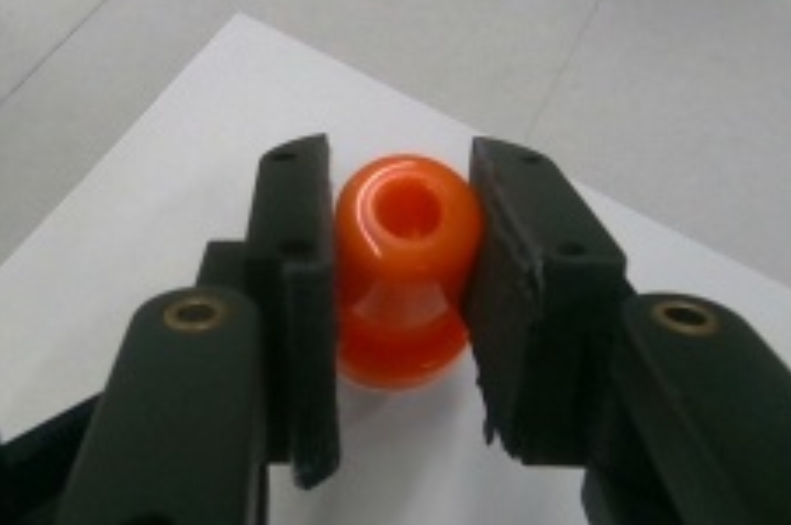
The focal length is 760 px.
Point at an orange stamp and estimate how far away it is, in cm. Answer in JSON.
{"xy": [404, 271], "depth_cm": 9.2}
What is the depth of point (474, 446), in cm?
12.0
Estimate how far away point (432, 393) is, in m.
0.124
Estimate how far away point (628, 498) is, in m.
0.075
